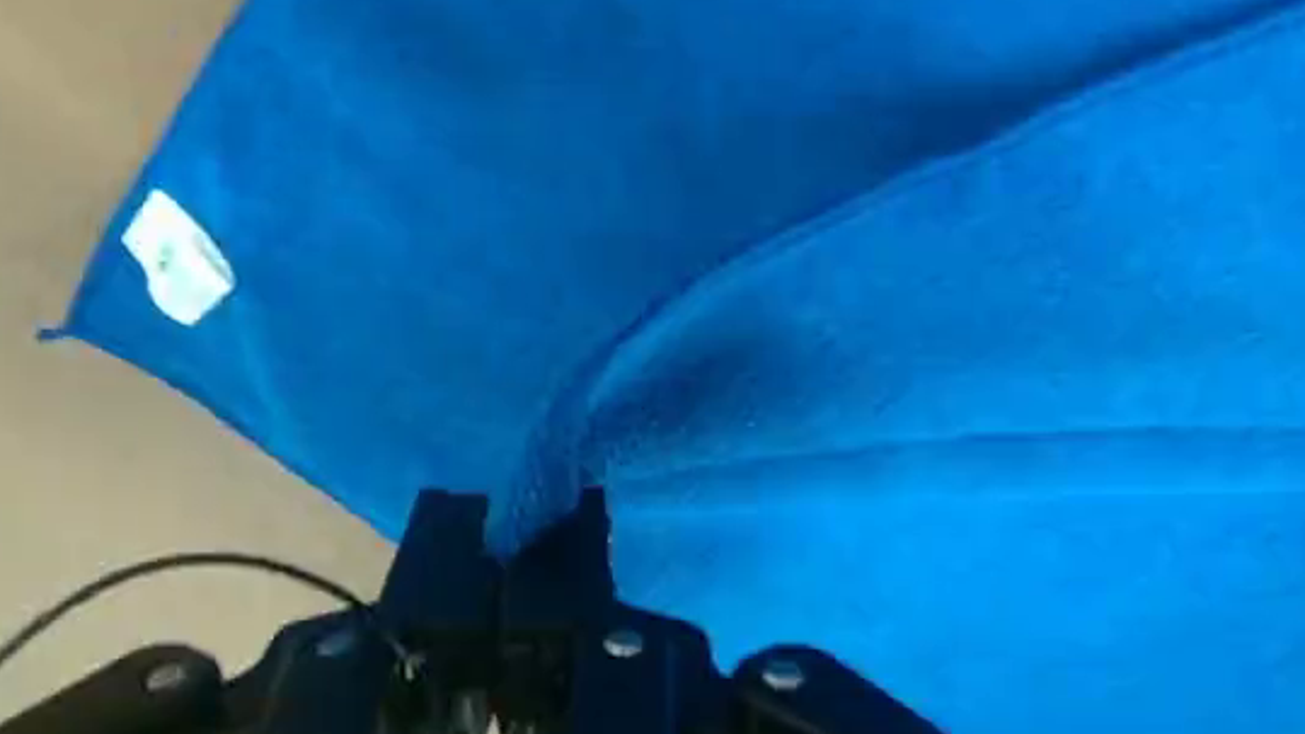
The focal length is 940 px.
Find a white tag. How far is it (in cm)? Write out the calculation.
Pixel: (177, 257)
Opposite edges: (133, 220), (217, 304)
Size in pixels = √((217 − 133)² + (304 − 220)²) = 119 px
Physical size ≈ 3.3 cm
Depth = focal length × physical size ÷ size in pixels = 940 × 3.3 ÷ 119 = 26.1 cm
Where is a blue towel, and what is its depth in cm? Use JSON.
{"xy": [831, 66], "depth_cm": 21.6}
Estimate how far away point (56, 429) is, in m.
0.307
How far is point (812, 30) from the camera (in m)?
0.213
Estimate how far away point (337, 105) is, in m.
0.240
